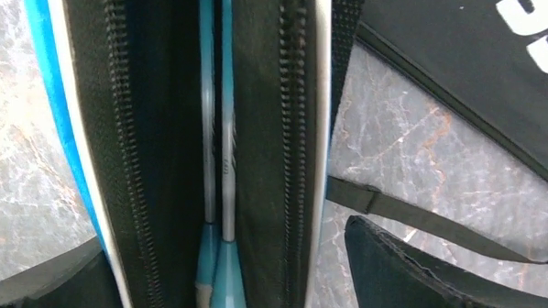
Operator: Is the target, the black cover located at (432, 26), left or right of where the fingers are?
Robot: right
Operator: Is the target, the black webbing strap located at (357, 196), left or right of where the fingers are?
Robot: right
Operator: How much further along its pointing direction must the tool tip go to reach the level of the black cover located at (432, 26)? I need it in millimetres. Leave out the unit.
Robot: 167
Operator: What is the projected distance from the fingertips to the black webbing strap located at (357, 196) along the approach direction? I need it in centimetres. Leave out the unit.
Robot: 10.7
